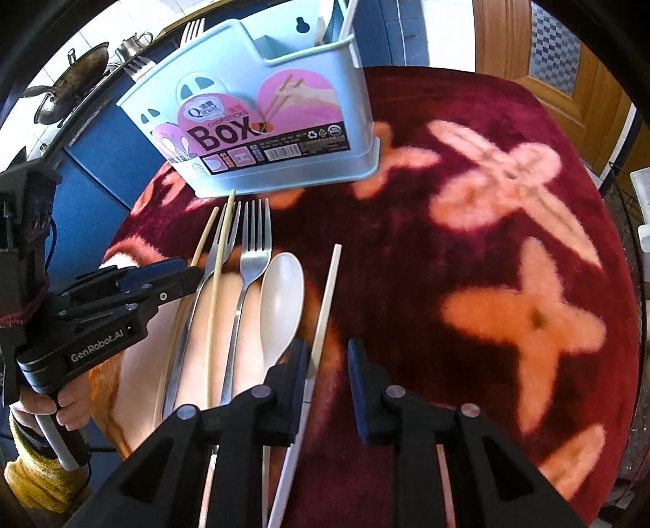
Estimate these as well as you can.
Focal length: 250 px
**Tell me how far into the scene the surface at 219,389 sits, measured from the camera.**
12.9 cm

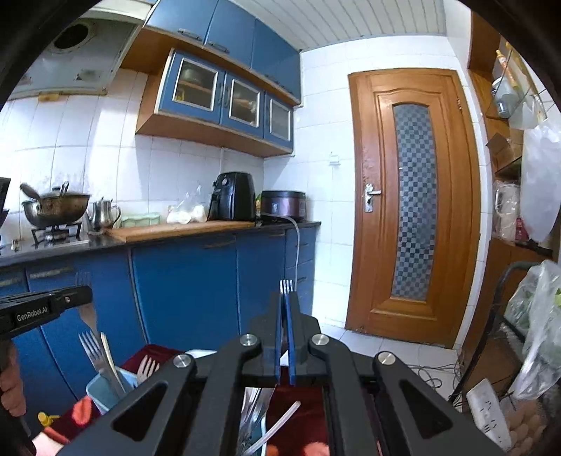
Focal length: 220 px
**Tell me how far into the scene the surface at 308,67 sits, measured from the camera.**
137.9 cm

